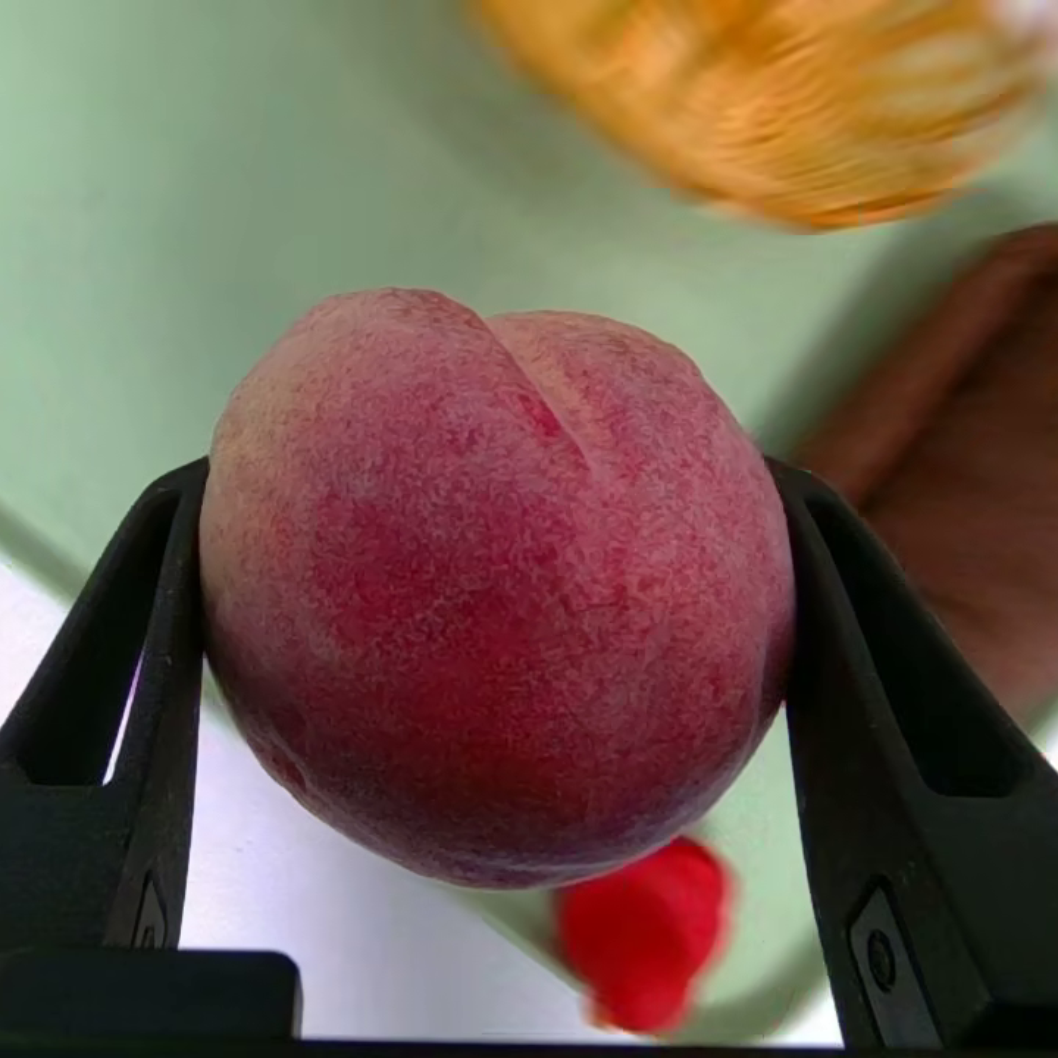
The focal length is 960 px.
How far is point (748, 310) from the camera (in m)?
0.26
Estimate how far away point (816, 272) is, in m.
0.26
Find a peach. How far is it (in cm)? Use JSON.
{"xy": [495, 560], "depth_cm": 8.6}
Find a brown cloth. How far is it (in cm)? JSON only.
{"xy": [1044, 445], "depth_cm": 20.9}
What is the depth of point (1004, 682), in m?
0.21
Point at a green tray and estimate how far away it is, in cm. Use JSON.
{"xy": [6, 207], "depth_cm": 25.0}
